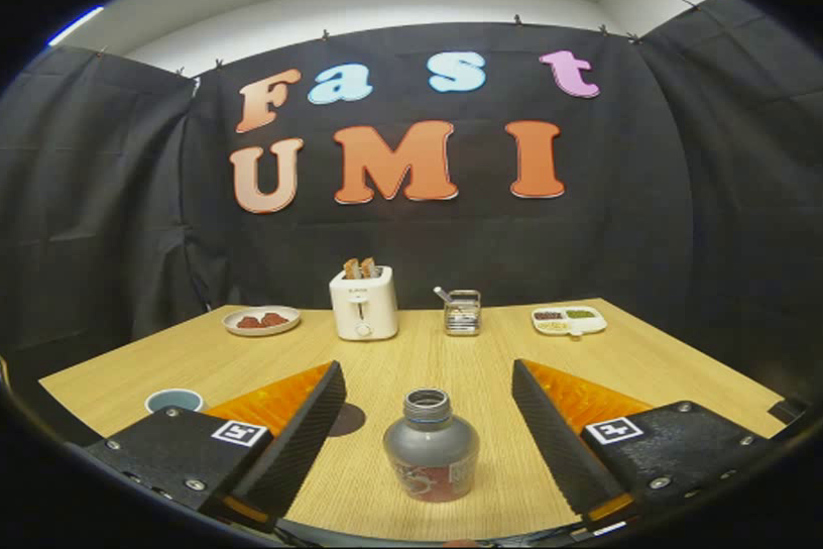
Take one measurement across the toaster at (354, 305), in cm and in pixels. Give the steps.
Real size: about 14.8 cm
Edge pixels: (333, 309), (395, 300)
Size in the image = sqrt((395 - 333)^2 + (309 - 300)^2) = 63 px
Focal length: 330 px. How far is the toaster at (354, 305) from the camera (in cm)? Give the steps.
Depth = focal length * real size / size in the image = 330 * 14.8 / 63 = 77.5 cm
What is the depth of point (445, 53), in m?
0.905
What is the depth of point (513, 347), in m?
0.661
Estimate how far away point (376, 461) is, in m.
0.308
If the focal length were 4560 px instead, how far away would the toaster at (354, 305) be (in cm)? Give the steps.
Depth = focal length * real size / size in the image = 4560 * 14.8 / 63 = 1071.2 cm
